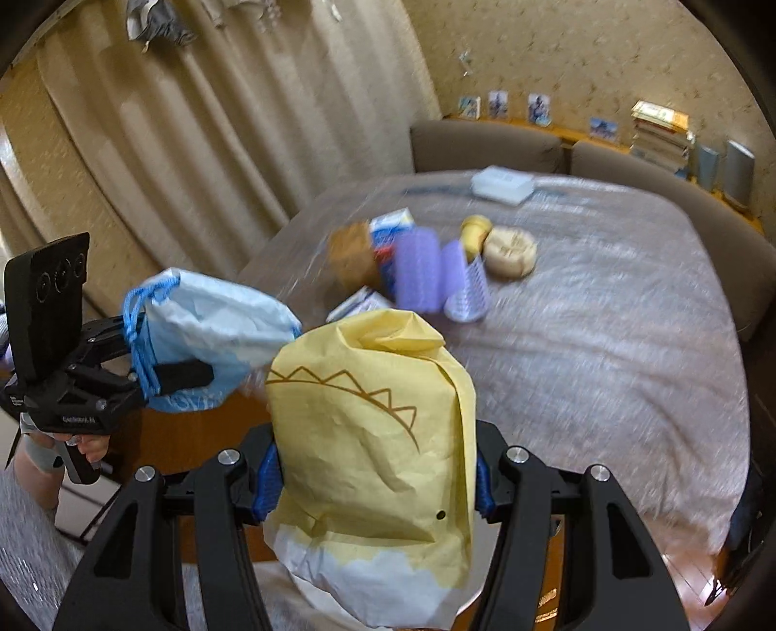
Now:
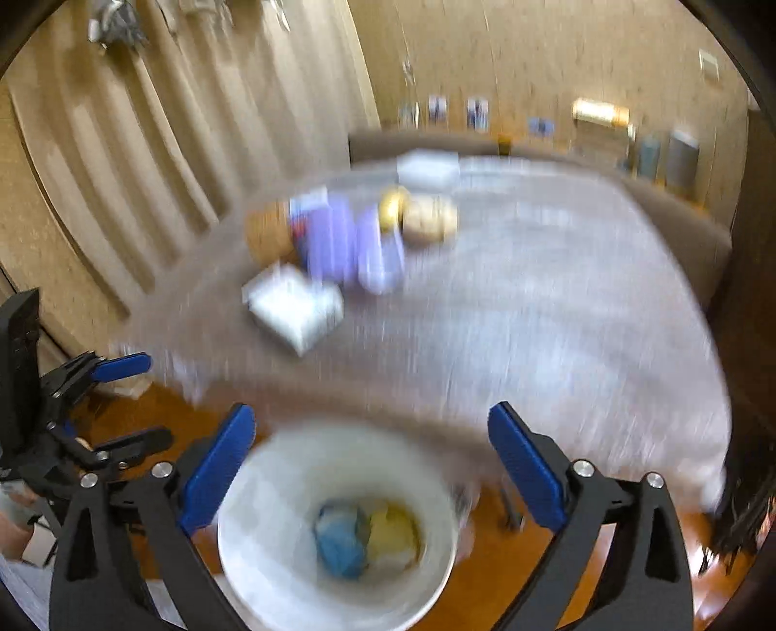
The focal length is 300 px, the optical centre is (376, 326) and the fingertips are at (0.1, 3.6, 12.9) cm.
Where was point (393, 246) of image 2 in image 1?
[476, 278]
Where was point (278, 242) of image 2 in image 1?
[362, 266]
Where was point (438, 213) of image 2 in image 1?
[515, 242]
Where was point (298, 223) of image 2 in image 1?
[383, 247]
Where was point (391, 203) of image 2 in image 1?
[473, 232]
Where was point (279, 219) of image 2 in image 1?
[363, 242]
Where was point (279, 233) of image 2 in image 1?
[364, 258]
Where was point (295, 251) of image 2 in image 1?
[380, 275]
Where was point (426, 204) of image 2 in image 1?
[506, 235]
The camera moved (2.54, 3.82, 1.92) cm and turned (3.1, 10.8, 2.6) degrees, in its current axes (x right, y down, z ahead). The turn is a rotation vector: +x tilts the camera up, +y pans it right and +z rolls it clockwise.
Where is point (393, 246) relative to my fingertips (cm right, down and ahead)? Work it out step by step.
In image 1: (476, 278)
Lens distortion: small
With the camera's turn undone = (476, 278) rotated by (-3.1, -10.8, -2.6) degrees = (414, 293)
Parallax in y = 293 - 246 = 47 px
Pixels from centre = 293 - 326 = -33 px
Depth = (focal length * move down - pixels from centre * move ahead) / parallax = (300 * 3.82 - (-33) * 1.92) / 47 = (1146 - (-63.36)) / 47 = 1209.36 / 47 = 25.7 cm
Right of the camera: about 1.4 cm
Down from the camera: about -7.1 cm
From the fingertips = (right, down, depth) - fingertips = (1.4, -7.1, 25.7) - (0.1, 3.6, 12.9) = (1.3, -10.7, 12.8) cm
Would closing now pinch that exact spot? no
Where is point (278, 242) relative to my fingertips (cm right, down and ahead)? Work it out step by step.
In image 1: (362, 266)
Lens distortion: too large to triangulate
Depth: about 27.6 cm
Right of the camera: about -9.8 cm
Down from the camera: about -8.3 cm
From the fingertips = (right, down, depth) - fingertips = (-9.8, -8.3, 27.6) - (0.1, 3.6, 12.9) = (-9.9, -11.9, 14.7) cm
Would closing now pinch that exact spot? no
